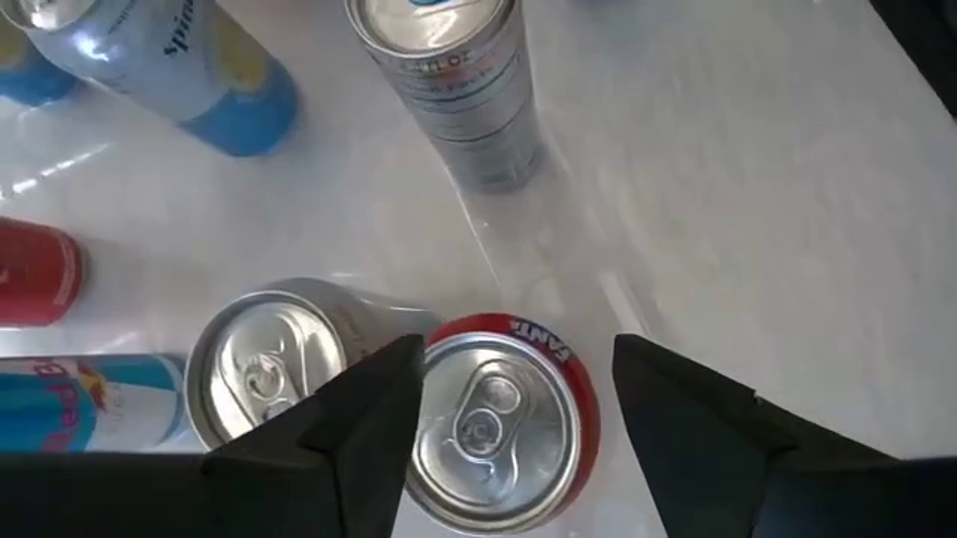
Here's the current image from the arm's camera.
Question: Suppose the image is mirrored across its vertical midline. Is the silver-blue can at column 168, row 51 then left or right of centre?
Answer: right

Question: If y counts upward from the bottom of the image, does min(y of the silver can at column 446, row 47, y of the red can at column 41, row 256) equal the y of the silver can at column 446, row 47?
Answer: no

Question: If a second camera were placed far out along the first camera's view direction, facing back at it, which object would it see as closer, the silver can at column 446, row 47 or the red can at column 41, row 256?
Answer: the red can

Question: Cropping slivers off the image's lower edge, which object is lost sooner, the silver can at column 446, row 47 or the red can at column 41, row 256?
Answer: the red can

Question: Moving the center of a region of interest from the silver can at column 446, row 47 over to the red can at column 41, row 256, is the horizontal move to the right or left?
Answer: left

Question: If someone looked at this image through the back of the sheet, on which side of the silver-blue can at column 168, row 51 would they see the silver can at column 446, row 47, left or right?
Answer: left

